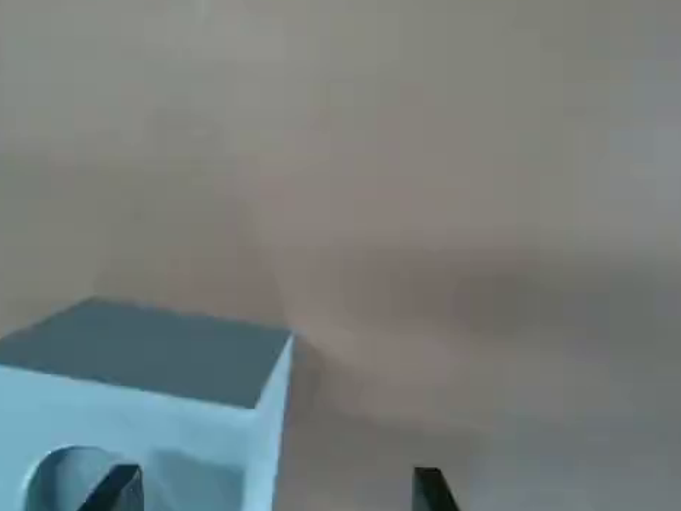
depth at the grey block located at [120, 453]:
6.3 in.
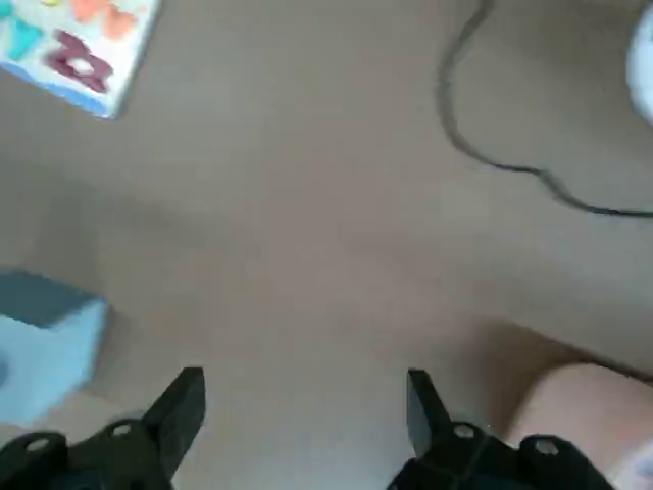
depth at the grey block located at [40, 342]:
12.2 in.
